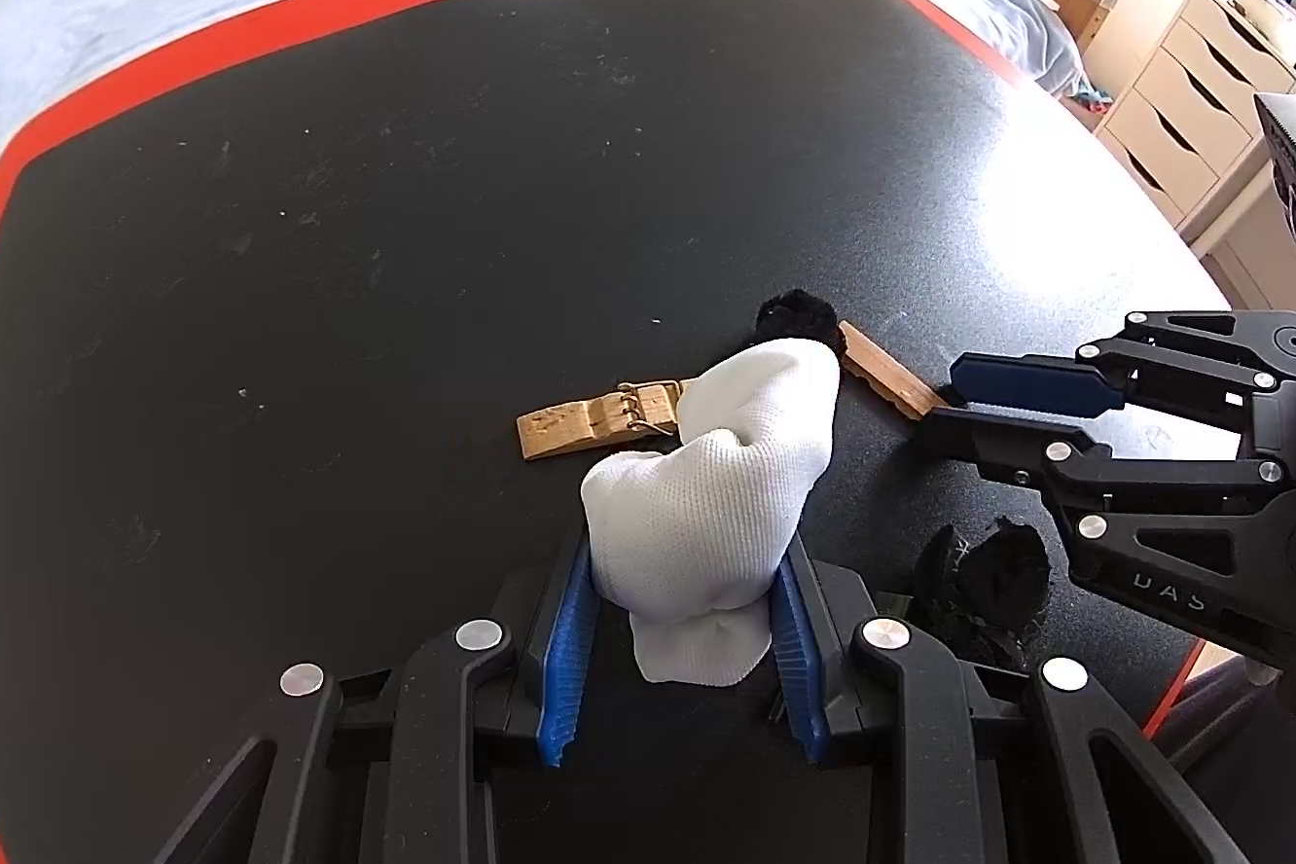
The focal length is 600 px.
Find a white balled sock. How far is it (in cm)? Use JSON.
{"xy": [687, 531], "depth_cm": 8.9}
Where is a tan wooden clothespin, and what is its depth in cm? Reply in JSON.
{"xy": [633, 413], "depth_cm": 15.6}
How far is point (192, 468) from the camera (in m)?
0.13
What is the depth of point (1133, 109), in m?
1.08
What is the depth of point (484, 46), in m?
0.25
